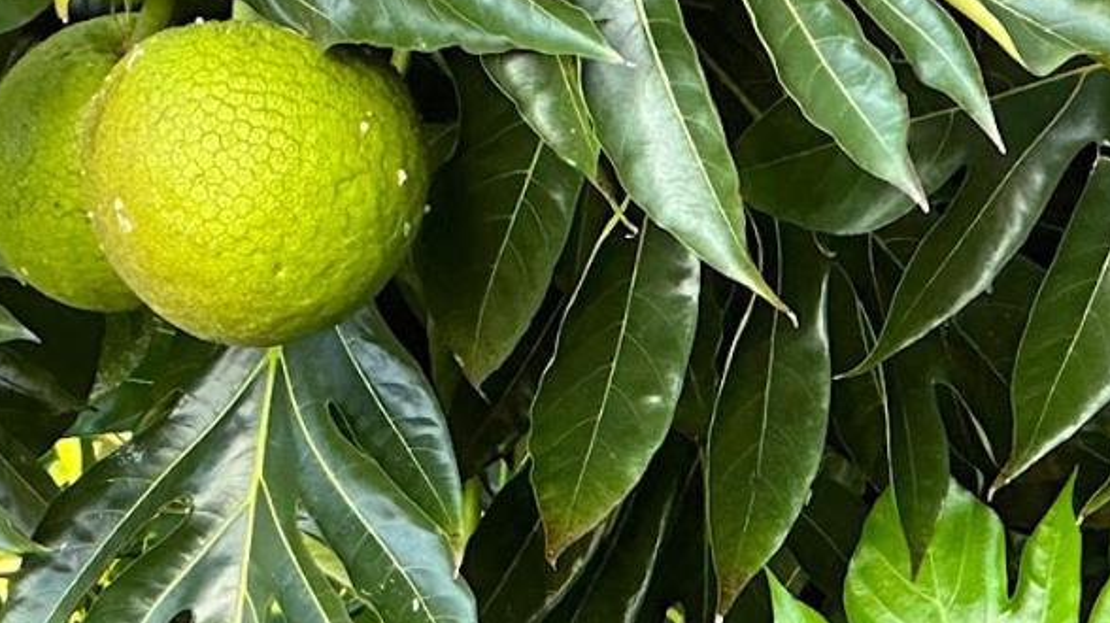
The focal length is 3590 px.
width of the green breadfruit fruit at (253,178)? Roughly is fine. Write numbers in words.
Fifteen centimetres
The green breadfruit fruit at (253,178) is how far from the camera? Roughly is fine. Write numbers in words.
One hundred fifty-four centimetres
